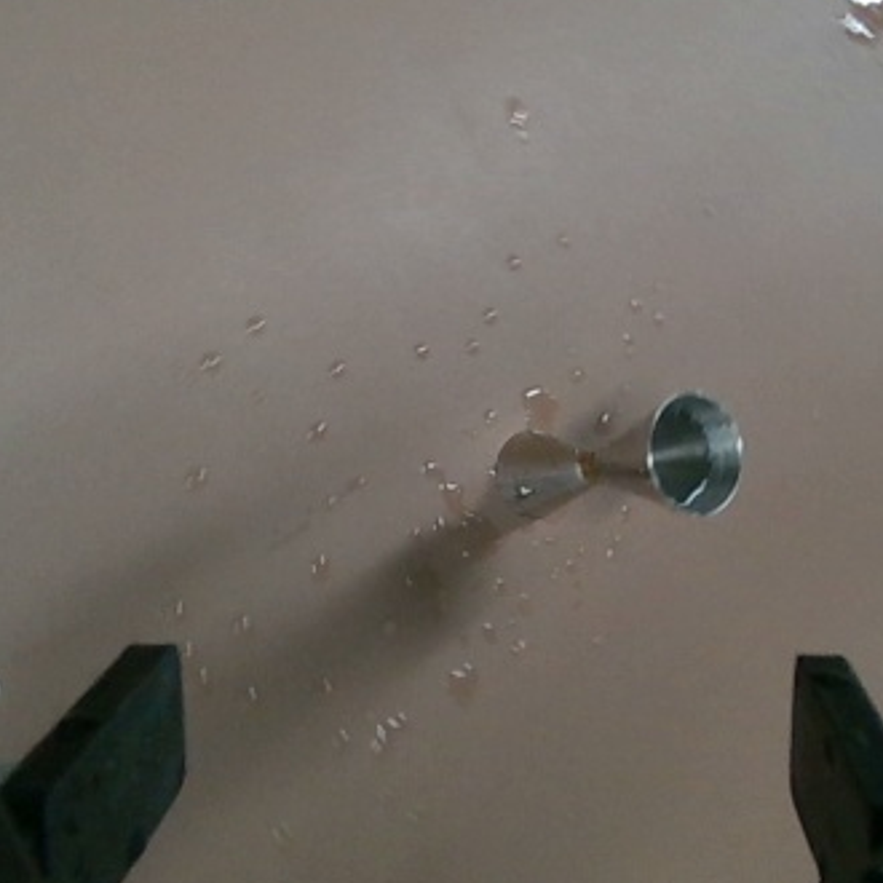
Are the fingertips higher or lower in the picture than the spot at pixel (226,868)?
Higher.

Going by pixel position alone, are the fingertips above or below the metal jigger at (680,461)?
Below.

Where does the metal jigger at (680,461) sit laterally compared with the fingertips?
5.9 cm to the right.

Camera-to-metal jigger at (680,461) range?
40.2 cm.

